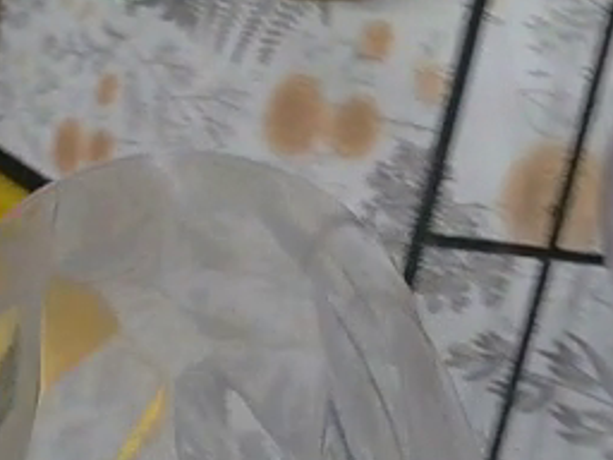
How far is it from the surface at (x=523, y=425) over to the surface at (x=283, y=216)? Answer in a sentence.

I'd say 27.3 cm.

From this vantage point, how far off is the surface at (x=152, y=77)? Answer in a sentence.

The surface at (x=152, y=77) sits about 55.1 cm away.

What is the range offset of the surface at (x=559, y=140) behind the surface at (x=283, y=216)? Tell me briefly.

Roughly 25.2 cm.

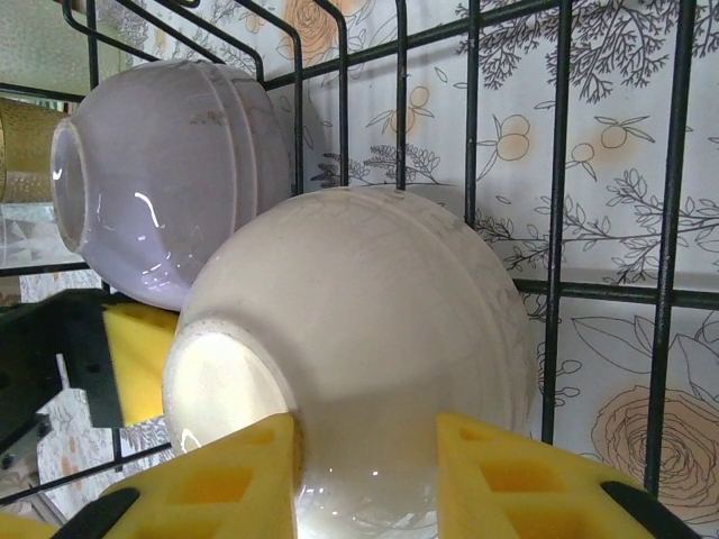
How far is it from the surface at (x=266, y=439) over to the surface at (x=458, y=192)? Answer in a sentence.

I'd say 11.4 cm.

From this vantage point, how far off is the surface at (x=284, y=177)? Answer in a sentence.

The surface at (x=284, y=177) sits about 18.7 cm away.

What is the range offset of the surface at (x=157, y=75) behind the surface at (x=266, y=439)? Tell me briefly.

Roughly 9.0 cm.

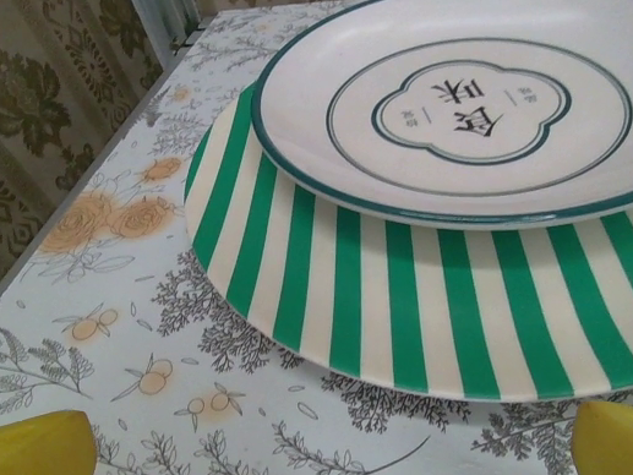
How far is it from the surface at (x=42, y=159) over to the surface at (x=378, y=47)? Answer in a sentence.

I'd say 25.0 cm.

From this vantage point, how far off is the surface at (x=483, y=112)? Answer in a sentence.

The surface at (x=483, y=112) sits about 21.9 cm away.

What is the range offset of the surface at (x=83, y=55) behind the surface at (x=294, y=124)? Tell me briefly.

Roughly 16.0 cm.

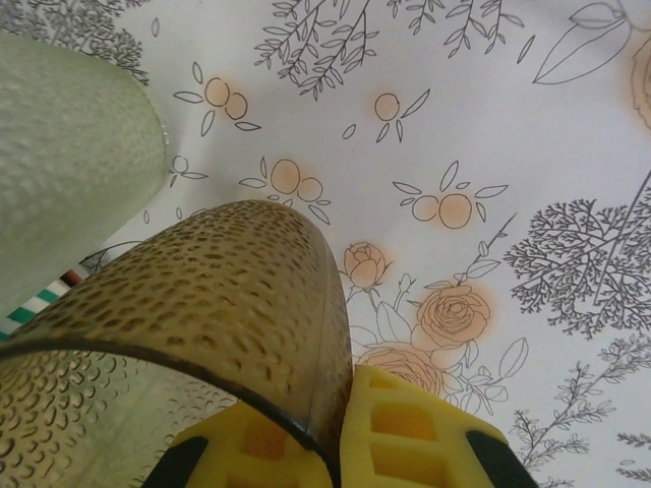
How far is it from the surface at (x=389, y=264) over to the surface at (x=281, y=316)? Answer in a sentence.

I'd say 8.2 cm.

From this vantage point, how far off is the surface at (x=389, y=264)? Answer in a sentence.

The surface at (x=389, y=264) sits about 15.1 cm away.

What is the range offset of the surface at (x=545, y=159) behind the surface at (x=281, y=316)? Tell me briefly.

Roughly 5.0 cm.

